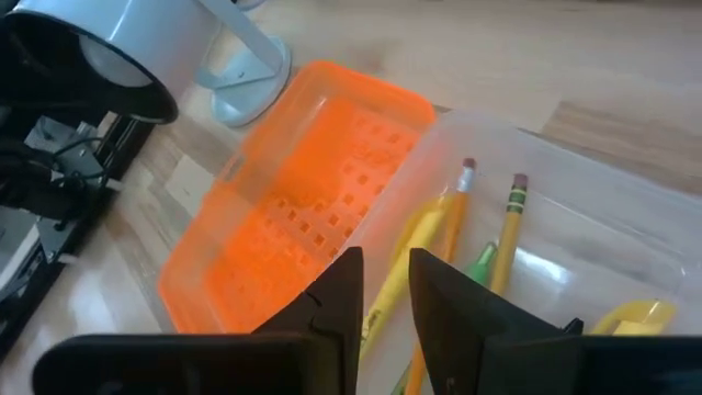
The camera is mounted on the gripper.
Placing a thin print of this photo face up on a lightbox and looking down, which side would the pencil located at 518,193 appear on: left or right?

right

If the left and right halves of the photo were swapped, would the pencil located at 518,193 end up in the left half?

yes

